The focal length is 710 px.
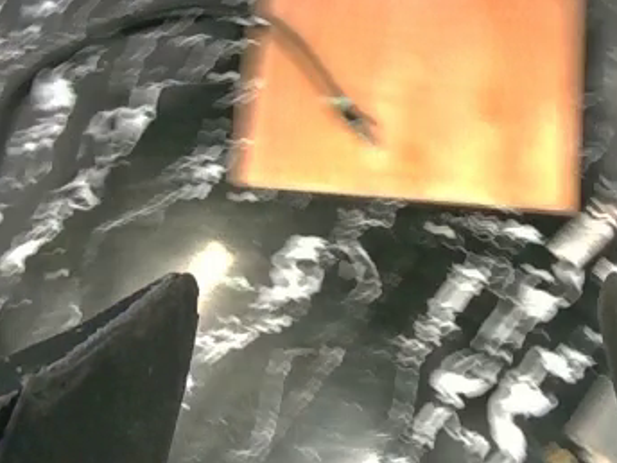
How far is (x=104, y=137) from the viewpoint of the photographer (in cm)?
51.2

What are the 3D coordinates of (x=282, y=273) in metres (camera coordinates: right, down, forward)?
(-0.016, 0.028, 0.477)

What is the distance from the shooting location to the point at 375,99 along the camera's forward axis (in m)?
0.478

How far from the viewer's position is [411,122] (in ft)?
1.550

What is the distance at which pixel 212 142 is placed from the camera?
1.644ft

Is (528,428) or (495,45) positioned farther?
(495,45)

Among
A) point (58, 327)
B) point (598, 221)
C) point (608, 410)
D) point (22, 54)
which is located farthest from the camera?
point (22, 54)

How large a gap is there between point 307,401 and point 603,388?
191mm

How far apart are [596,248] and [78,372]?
41.1 centimetres

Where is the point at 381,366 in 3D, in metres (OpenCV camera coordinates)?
(0.048, 0.087, 0.458)

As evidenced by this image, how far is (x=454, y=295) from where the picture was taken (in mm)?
460

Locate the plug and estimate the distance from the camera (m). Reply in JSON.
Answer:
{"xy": [359, 124], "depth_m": 0.476}

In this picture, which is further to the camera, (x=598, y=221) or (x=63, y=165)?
(x=63, y=165)

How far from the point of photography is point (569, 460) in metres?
0.427

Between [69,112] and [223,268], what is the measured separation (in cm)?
16.0

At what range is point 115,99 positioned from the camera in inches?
20.32

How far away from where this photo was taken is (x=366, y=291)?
1.535 feet

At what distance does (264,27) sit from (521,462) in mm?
345
